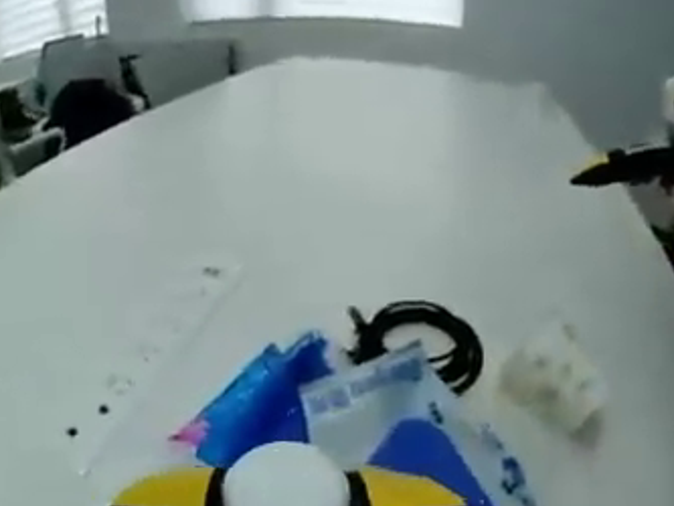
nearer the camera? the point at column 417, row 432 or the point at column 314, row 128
point at column 417, row 432
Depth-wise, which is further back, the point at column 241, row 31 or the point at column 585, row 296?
point at column 241, row 31
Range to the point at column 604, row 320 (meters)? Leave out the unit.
0.387
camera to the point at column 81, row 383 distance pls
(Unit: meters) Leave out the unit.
0.338
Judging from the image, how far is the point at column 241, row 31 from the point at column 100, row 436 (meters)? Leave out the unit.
2.558
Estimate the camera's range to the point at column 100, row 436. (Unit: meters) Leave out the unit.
0.294
